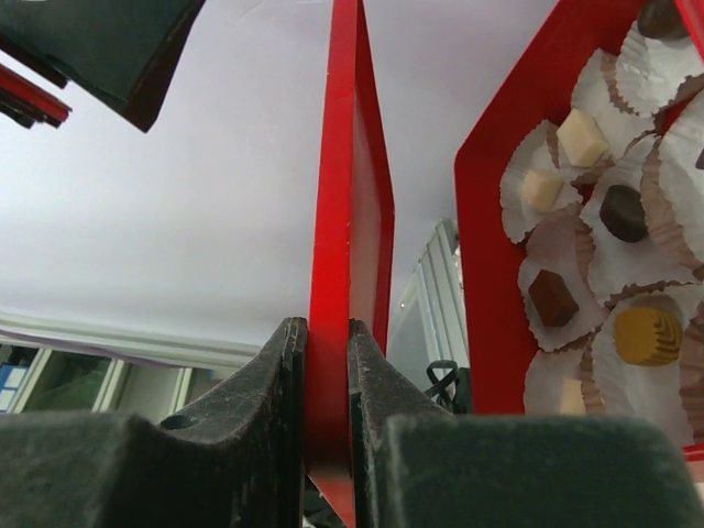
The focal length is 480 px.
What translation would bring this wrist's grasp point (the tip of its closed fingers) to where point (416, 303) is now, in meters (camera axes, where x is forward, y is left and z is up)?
(0.456, -0.088, -0.030)

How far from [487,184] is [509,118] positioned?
56 mm

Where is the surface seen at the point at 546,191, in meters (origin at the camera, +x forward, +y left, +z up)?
(0.335, -0.136, 0.050)

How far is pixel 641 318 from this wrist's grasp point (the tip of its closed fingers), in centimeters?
17.3

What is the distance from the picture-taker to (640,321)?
0.774ft

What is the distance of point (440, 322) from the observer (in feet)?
1.74

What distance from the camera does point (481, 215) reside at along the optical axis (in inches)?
14.62

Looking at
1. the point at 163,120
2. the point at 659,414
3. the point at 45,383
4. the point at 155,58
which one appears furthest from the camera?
the point at 45,383

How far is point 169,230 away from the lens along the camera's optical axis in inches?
22.52

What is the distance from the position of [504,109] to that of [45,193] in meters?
0.49

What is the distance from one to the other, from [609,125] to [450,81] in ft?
0.62

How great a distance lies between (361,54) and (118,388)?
2.22m

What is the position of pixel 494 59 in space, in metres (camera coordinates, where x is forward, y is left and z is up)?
(0.437, -0.130, 0.186)

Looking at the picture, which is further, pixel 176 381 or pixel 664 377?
pixel 176 381

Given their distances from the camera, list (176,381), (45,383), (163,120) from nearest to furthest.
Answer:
(163,120)
(45,383)
(176,381)

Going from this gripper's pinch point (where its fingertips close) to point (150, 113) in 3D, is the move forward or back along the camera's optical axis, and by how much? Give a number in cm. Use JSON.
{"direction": "forward", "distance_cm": 6.2}

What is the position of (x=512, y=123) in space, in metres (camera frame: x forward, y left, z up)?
(0.359, -0.120, 0.105)

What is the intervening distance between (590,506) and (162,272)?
64.6 cm

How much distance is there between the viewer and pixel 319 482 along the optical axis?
0.12m

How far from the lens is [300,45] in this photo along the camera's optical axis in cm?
42.6

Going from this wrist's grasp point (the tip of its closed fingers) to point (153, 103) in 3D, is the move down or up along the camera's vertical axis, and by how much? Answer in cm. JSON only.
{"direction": "up", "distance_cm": 9.0}

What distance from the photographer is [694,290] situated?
216 mm

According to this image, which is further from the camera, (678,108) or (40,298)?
(40,298)

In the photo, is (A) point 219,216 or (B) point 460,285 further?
(A) point 219,216

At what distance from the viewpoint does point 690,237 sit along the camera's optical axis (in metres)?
0.22

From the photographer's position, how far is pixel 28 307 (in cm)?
65.9

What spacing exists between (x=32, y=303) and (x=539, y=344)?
66.0 centimetres
